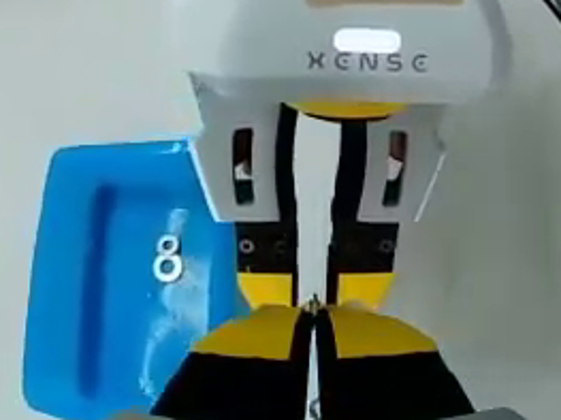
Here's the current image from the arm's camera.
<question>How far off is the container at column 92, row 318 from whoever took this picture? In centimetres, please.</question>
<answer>I'd say 27.9 centimetres.</answer>
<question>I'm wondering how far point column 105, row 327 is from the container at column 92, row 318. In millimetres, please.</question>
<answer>My estimate is 11 millimetres.</answer>
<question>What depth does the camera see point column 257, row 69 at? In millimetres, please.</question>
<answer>Close to 68 millimetres.</answer>
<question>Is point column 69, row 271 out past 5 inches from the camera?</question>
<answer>Yes</answer>
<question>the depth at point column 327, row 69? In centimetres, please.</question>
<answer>Roughly 6.7 centimetres from the viewpoint.</answer>
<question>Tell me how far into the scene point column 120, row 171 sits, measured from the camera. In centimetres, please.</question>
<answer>It's about 28.6 centimetres away.</answer>
